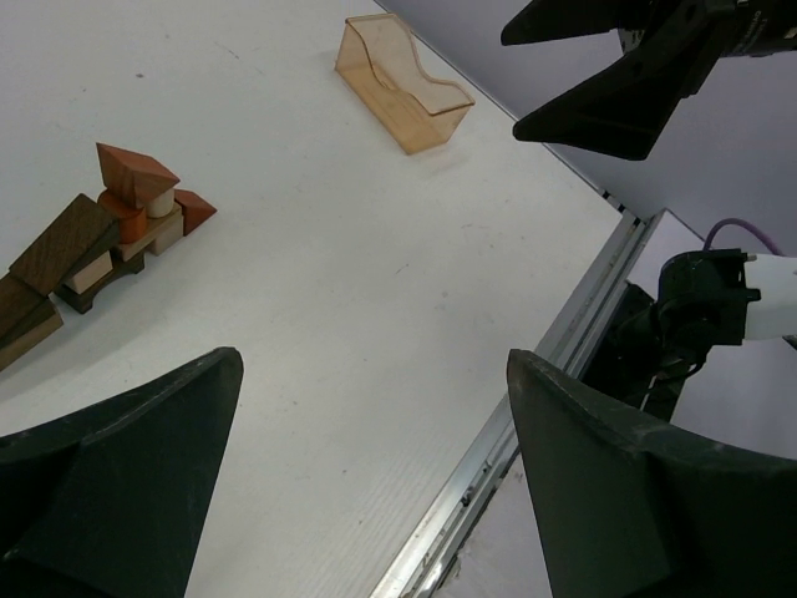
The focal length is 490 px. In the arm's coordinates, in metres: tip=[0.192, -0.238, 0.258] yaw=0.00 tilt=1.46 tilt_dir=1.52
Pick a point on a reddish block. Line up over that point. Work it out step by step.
Reddish block: at (197, 211)
Where the gripper would land: (255, 503)
Offset right in the image: about -0.087 m
Offset up in the image: about 0.226 m
Image right, in the arm's axes = (cos(yaw), sin(yaw)) = (cos(0.00), sin(0.00)) = (1.000, 0.000)
Image up, in the arm's axes = (-sin(yaw), cos(yaw)) = (0.000, 1.000)
Move = offset right * image right + offset up * image up = -0.087 * (1.000, 0.000) + 0.226 * (0.000, 1.000) = (-0.087, 0.226) m
New position = tip + move = (0.192, -0.238) + (-0.087, 0.226) = (0.105, -0.012) m
Distance to move = sqrt((-0.087)^2 + 0.226^2) = 0.242 m
Already lined up (within 0.02 m)? 0.242 >= 0.02, so no
